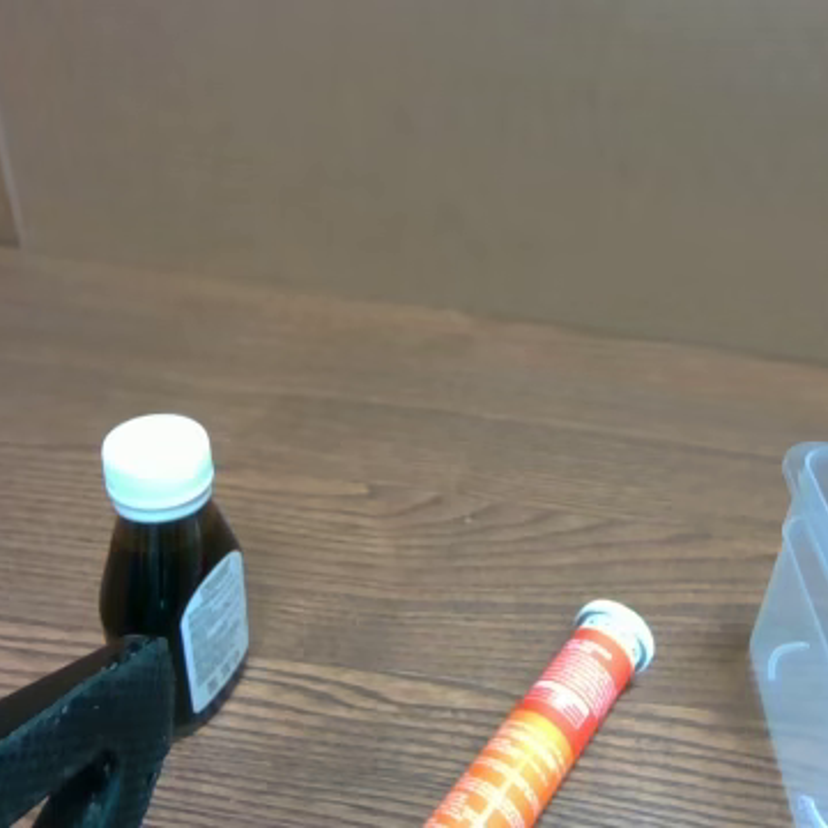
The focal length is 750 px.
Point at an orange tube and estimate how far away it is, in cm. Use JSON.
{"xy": [560, 714], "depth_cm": 25.4}
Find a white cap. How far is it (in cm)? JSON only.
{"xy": [159, 468], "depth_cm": 21.4}
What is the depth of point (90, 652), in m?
0.283
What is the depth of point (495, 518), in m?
0.390
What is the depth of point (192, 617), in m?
0.238
